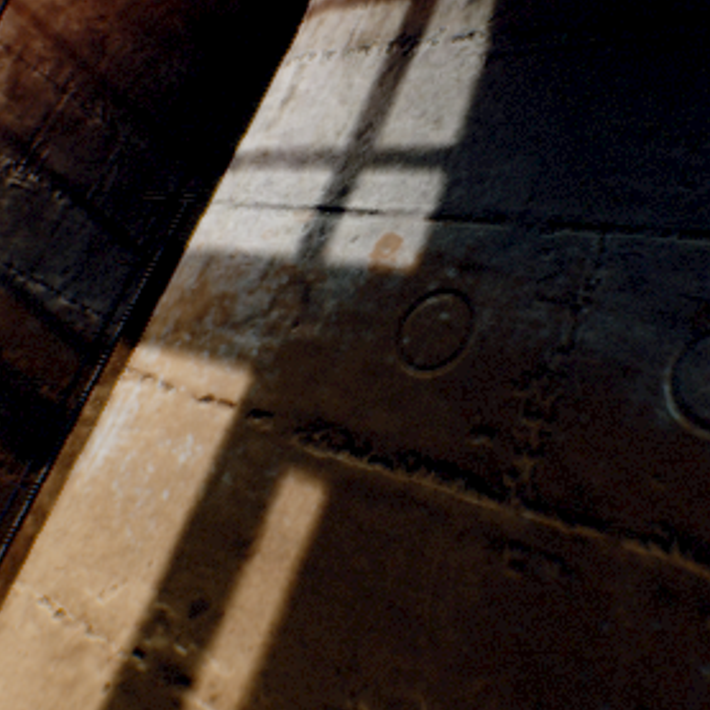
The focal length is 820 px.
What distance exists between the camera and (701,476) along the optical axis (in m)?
0.79

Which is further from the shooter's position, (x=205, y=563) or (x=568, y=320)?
(x=205, y=563)

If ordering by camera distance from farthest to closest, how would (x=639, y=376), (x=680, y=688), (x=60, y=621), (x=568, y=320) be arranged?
1. (x=60, y=621)
2. (x=568, y=320)
3. (x=639, y=376)
4. (x=680, y=688)

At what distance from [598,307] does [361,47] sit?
0.75 meters

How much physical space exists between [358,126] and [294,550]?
678 millimetres

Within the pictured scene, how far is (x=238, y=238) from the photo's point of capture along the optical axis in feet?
4.56

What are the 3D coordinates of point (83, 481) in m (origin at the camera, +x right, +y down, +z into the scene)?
(-0.42, 0.19, 1.37)

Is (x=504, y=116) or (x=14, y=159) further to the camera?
(x=14, y=159)

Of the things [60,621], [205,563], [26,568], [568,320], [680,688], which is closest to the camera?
[680,688]

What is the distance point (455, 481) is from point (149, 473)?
0.53m

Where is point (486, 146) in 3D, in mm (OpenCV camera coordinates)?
(191, -303, 1136)

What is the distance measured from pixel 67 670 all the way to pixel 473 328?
2.36ft

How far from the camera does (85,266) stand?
11.0 feet

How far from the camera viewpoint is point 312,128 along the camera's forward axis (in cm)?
140

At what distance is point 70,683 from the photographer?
1195 millimetres

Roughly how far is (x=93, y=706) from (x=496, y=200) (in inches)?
33.0

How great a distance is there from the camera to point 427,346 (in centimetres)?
106

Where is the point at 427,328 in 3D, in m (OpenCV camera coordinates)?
(0.10, -0.04, 1.07)

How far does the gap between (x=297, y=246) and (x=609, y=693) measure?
775mm

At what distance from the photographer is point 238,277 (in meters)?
1.35

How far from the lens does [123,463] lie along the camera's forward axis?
52.0 inches

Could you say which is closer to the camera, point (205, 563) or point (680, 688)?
point (680, 688)

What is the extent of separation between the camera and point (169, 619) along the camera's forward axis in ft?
3.72
